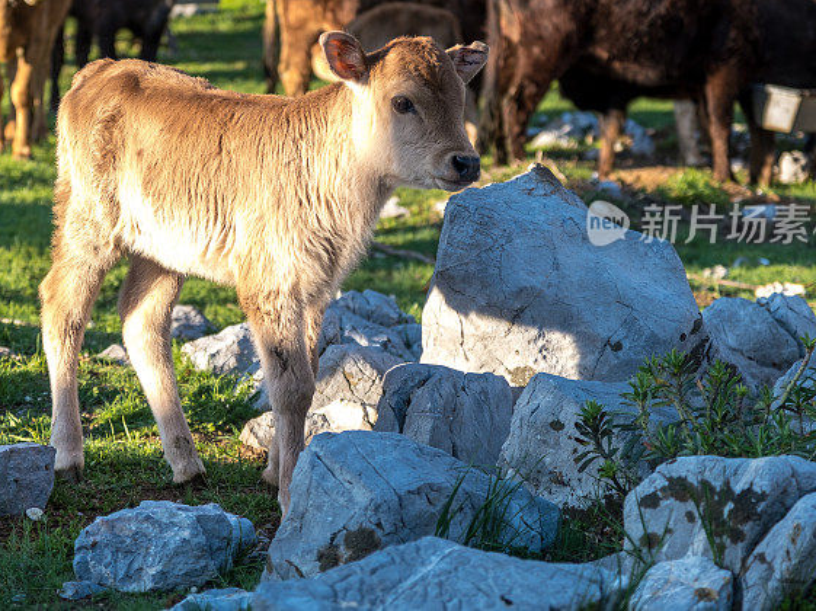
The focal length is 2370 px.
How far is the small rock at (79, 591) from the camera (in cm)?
811.7
